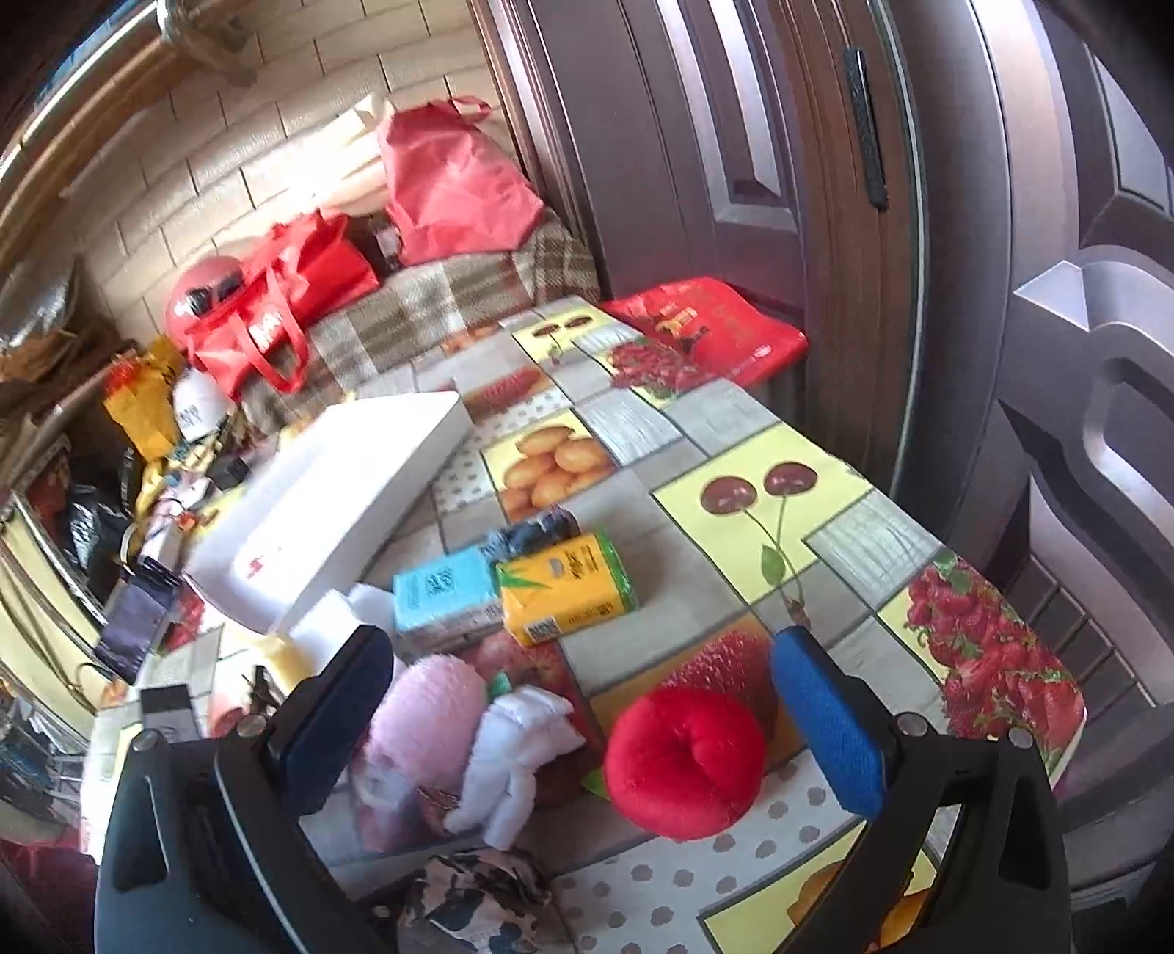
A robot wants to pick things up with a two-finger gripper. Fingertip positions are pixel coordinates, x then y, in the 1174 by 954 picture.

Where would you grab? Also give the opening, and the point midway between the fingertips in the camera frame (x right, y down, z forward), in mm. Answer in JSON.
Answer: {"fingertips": [[590, 792], [784, 740]], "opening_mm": 87, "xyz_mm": [45, 116, 164]}

